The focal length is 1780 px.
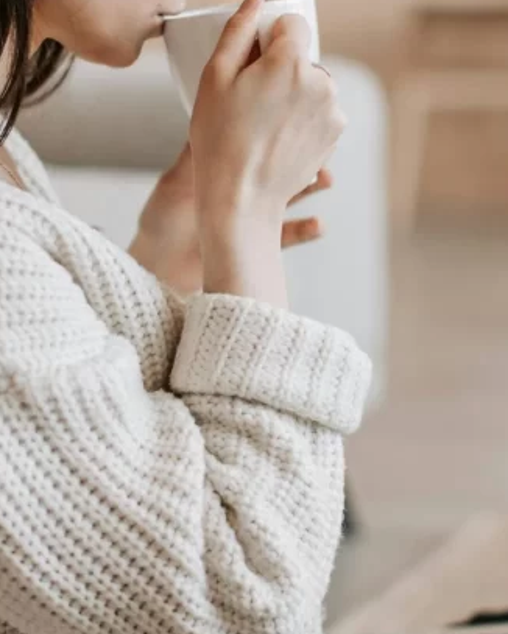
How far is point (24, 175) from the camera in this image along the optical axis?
1.07 m

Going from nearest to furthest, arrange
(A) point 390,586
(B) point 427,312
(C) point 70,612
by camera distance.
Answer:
(C) point 70,612
(A) point 390,586
(B) point 427,312

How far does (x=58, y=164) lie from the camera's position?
82.5 inches

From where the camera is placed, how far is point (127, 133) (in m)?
2.05

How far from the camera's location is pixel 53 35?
0.95m

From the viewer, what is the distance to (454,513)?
2.35 m

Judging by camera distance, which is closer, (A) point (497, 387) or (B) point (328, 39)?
(A) point (497, 387)

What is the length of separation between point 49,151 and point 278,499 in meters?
1.30

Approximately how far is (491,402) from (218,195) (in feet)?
6.61

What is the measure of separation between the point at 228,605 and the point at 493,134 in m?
4.19

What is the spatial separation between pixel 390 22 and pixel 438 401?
2208 millimetres

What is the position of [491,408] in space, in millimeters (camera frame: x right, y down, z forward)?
(377, 146, 2828)

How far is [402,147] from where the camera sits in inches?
191

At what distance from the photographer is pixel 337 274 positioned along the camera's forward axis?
2.08m

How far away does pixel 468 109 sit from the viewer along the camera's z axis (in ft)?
16.1

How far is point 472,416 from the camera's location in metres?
2.79

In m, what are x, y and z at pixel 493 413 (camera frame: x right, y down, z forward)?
(0.38, 0.15, 2.80)

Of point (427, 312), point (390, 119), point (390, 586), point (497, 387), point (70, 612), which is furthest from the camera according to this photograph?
point (390, 119)

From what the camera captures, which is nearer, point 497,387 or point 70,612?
point 70,612

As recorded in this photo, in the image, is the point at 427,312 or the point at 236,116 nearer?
the point at 236,116

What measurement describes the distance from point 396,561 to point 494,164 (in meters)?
2.90

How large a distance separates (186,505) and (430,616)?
3.87 feet

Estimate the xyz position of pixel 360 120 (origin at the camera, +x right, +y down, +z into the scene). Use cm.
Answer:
(13, -24, 218)
